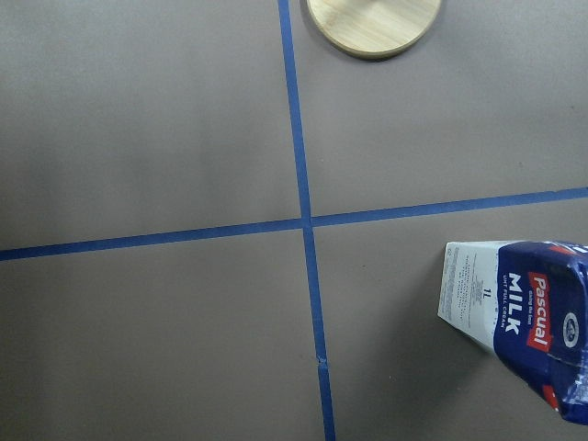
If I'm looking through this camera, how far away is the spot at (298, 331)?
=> 40.7 centimetres.
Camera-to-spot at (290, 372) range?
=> 40.7 centimetres.
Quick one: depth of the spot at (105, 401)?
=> 41.3 centimetres.
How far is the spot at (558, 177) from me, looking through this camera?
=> 39.8 centimetres.
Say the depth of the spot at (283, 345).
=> 40.8 centimetres.
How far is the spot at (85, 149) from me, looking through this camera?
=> 41.5 centimetres.
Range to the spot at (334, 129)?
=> 40.6 centimetres.
